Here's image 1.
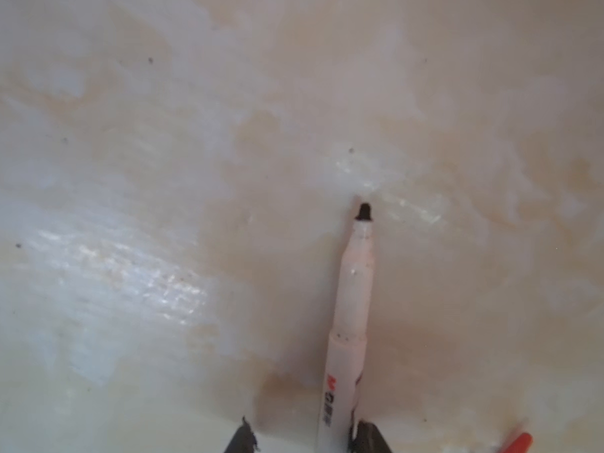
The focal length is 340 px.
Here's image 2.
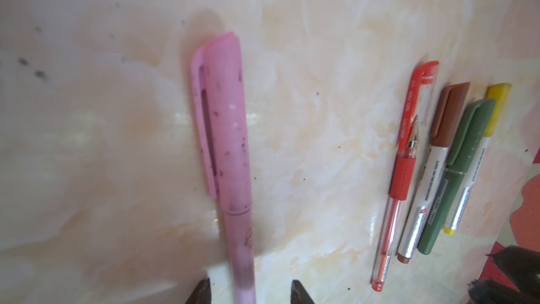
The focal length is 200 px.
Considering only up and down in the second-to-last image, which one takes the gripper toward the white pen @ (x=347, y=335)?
up

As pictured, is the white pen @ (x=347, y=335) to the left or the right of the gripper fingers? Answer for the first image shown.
right

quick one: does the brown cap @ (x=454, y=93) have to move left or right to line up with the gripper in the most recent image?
left

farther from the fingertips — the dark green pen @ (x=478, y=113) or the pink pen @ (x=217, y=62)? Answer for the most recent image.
dark green pen

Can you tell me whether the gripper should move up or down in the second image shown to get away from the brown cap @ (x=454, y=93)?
down

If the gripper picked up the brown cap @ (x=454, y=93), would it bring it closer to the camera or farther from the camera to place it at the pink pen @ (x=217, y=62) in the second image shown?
closer

